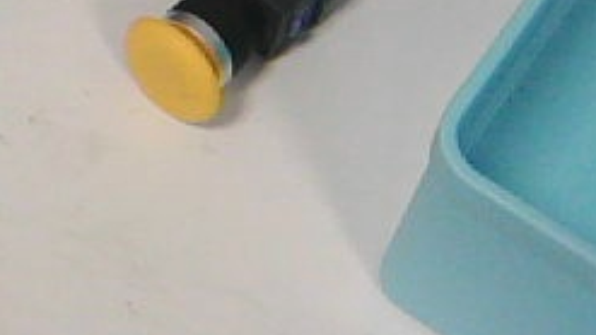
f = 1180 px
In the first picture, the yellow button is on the left.
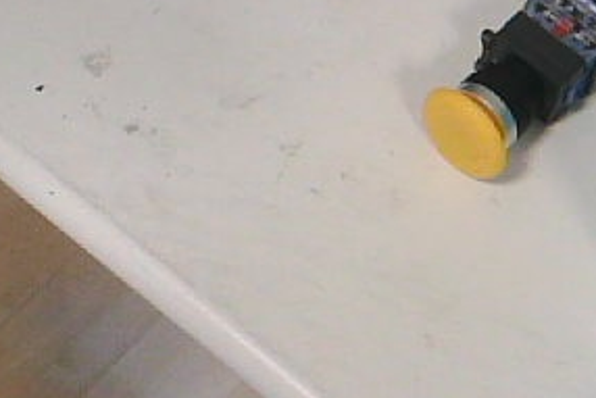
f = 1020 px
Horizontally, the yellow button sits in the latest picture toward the right.
